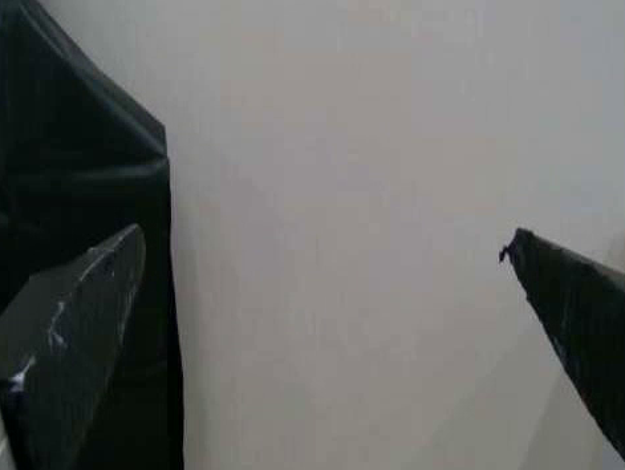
Input: How much distance separates the camera from the spot at pixel x=361, y=290?
Output: 0.437 meters
Input: From the camera, how far is the spot at pixel x=260, y=44?
Output: 0.380 meters
Input: Could you estimate how far the spot at pixel x=197, y=84 is from the camera?
Output: 0.375 meters
Input: Need depth of the spot at pixel x=301, y=105 from the camera.
Output: 0.396 meters
Input: Camera distance of the spot at pixel x=362, y=129?
Output: 0.410 meters
Input: Please report the distance between the lens and the spot at pixel x=370, y=178.
Output: 0.420 meters
